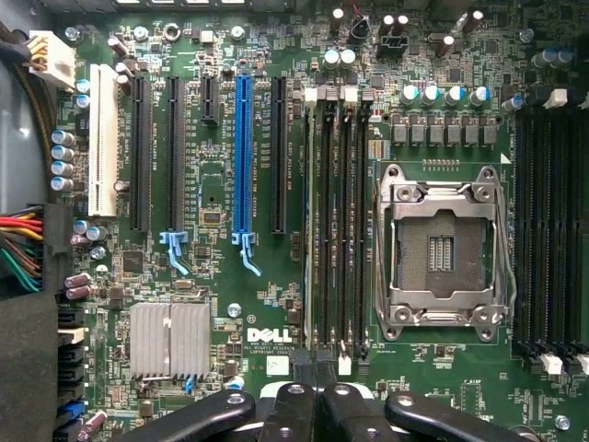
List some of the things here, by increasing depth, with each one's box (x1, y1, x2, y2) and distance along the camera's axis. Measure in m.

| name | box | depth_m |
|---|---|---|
| multicolored wire bundle | [0, 206, 43, 293] | 0.188 |
| blue expansion slot | [232, 76, 261, 276] | 0.205 |
| cylindrical capacitor | [329, 8, 344, 33] | 0.206 |
| white expansion slot | [88, 64, 119, 216] | 0.207 |
| cylindrical capacitor | [107, 36, 129, 58] | 0.209 |
| cylindrical capacitor | [435, 35, 455, 57] | 0.209 |
| cylindrical capacitor | [469, 87, 490, 107] | 0.209 |
| cylindrical capacitor | [340, 49, 356, 69] | 0.210 |
| black expansion slot | [270, 77, 288, 234] | 0.210 |
| cylindrical capacitor | [421, 86, 439, 106] | 0.210 |
| black expansion slot | [167, 76, 185, 232] | 0.210 |
| cylindrical capacitor | [323, 50, 340, 70] | 0.210 |
| black expansion slot | [130, 77, 152, 232] | 0.211 |
| cylindrical capacitor | [399, 85, 419, 105] | 0.211 |
| cylindrical capacitor | [51, 177, 75, 192] | 0.213 |
| cylindrical capacitor | [52, 145, 75, 161] | 0.213 |
| cylindrical capacitor | [52, 130, 75, 147] | 0.213 |
| cylindrical capacitor | [86, 226, 109, 241] | 0.213 |
| cylindrical capacitor | [51, 161, 75, 178] | 0.213 |
| cylindrical capacitor | [65, 285, 91, 300] | 0.216 |

